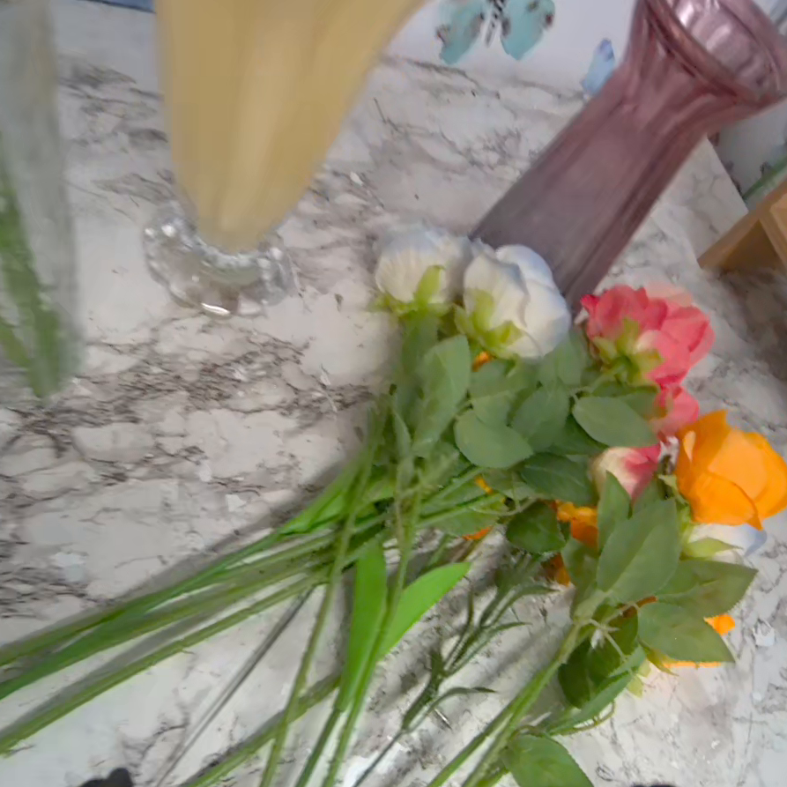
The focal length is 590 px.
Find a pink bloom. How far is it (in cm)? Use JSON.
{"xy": [629, 465], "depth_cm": 36.6}
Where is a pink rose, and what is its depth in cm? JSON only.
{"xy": [647, 329], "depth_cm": 39.0}
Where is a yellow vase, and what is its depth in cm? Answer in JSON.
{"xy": [283, 13], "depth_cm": 21.1}
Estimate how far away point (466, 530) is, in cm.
35.6
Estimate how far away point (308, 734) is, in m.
0.310
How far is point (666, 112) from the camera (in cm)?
31.9
